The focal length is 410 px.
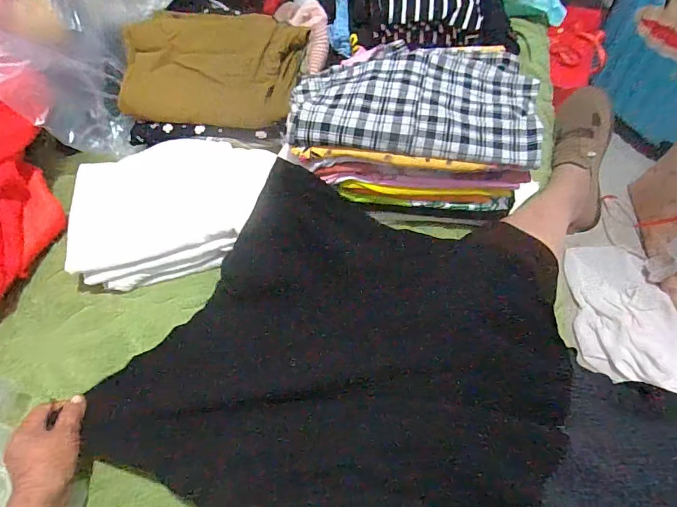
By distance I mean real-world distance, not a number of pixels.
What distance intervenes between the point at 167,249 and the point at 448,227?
37.5cm

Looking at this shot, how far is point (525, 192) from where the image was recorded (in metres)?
0.62

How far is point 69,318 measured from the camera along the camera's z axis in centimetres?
54.4

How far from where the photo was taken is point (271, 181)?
51.0cm

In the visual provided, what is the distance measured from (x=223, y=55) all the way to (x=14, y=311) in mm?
457

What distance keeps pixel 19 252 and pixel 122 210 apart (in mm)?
143

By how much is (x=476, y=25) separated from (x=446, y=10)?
0.05 m

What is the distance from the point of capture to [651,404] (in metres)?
0.43

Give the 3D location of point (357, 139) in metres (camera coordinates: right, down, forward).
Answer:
(0.022, -0.132, 0.468)

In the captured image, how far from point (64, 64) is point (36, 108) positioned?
0.09m

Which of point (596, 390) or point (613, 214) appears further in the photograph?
point (613, 214)

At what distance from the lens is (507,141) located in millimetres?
462

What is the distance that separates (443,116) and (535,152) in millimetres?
110

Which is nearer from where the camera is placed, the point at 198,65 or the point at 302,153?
the point at 302,153

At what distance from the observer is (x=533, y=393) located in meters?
0.40

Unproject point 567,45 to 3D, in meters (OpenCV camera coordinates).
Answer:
(0.571, -0.518, 1.012)

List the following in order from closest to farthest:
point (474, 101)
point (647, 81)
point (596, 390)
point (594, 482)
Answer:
1. point (594, 482)
2. point (596, 390)
3. point (474, 101)
4. point (647, 81)

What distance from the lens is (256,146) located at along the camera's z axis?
60.2cm

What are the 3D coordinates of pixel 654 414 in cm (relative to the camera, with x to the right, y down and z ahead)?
(32.8, 16.7, 42.1)

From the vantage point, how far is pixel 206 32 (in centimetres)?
57.6

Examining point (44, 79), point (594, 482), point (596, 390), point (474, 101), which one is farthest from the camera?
point (44, 79)

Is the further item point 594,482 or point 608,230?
point 608,230

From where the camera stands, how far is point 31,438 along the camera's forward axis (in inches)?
15.94
